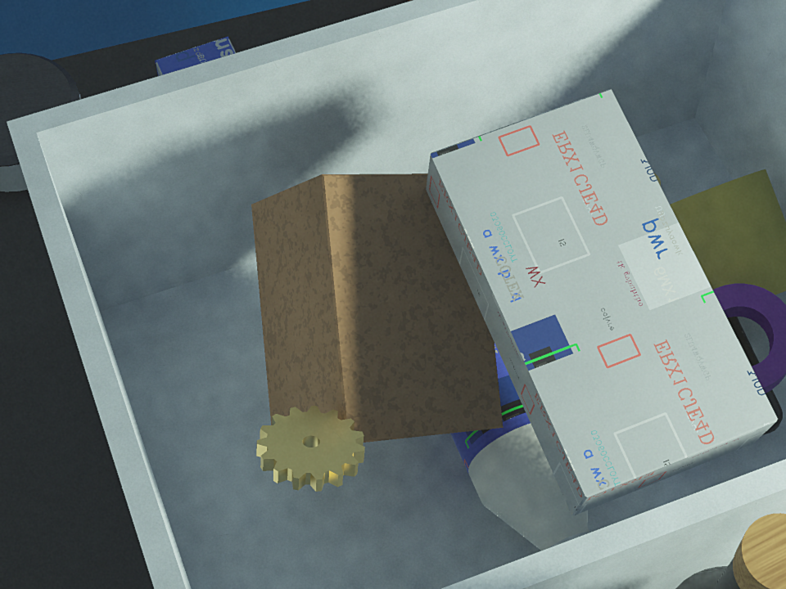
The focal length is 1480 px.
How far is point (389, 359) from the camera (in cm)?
68.8
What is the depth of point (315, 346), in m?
0.697
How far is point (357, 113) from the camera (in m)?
0.778
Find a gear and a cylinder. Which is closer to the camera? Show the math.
Gear: pixel (310, 448), depth ≈ 65.2 cm
Cylinder: pixel (737, 232), depth ≈ 76.9 cm
Compare the depths: 65.2 < 76.9
Closer: gear
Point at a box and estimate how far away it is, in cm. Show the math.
Location: (371, 309)
Opposite edges: (361, 174), (388, 440)
Apparent span = √((388 − 361)² + (440 − 174)²) = 267 px
Physical span ≈ 12.4 cm
Distance = focal length × physical span / apparent span = 1480 × 12.4 / 267 = 68.7 cm
